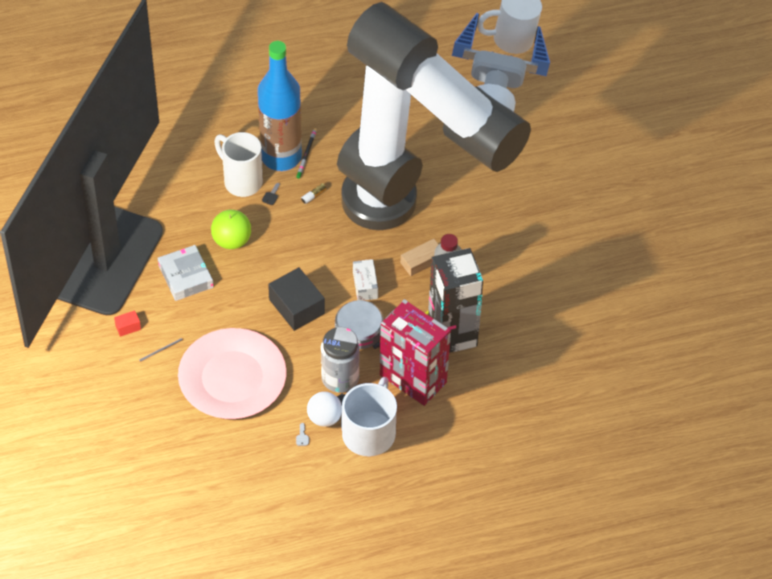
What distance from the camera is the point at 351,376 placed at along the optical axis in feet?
12.402

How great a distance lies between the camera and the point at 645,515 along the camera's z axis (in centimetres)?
368.7

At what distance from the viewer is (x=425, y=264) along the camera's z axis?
3.957 meters

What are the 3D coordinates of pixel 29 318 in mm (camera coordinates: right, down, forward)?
(-597, 48, 3716)

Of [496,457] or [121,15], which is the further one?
[121,15]

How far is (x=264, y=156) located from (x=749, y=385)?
97.6cm

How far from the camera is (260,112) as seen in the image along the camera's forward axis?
398.0 cm

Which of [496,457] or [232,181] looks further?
[232,181]

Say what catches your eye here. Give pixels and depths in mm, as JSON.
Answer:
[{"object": "box", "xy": [185, 273], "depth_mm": 3923}]

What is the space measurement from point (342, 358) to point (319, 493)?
0.229 metres

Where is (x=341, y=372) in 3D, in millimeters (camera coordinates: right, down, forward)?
(-76, 141, 3758)

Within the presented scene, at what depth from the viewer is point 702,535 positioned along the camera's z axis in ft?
12.031

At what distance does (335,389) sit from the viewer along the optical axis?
3803mm

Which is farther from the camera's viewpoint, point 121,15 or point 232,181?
point 121,15

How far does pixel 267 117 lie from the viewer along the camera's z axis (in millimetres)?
3973

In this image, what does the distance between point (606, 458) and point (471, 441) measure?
230 millimetres

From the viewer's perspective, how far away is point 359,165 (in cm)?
392.7

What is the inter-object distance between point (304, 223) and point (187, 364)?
37.1cm
